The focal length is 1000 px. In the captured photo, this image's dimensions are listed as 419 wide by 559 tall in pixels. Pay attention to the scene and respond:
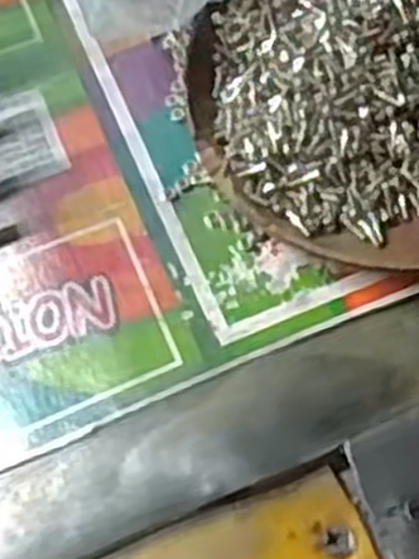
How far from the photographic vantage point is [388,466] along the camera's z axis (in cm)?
23.8

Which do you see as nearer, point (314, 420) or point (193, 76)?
point (314, 420)

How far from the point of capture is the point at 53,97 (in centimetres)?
29.7

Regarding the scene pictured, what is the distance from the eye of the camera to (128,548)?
0.245 metres

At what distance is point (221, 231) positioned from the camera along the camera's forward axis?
0.275 metres

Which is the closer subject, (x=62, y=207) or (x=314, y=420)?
(x=314, y=420)

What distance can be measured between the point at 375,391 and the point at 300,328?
25 mm

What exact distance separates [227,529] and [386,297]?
2.81 inches

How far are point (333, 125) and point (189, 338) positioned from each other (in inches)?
2.66

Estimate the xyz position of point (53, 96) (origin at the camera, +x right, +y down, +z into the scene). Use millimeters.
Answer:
(-45, -54, 297)

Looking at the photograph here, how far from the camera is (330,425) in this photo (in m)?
0.249

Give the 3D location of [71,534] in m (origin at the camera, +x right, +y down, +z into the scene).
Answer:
(-0.032, 0.060, 0.244)

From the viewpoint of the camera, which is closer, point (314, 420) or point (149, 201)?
point (314, 420)

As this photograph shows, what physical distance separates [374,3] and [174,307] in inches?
3.88

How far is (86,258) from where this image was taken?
0.275 m

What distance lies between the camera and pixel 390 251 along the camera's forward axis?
0.834 feet

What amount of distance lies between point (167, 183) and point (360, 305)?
0.065 metres

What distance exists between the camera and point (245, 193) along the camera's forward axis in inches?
10.22

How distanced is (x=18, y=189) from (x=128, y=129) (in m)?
0.035

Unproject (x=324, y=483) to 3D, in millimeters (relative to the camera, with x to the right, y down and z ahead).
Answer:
(28, 50, 246)

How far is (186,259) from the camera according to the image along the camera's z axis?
27.2 centimetres
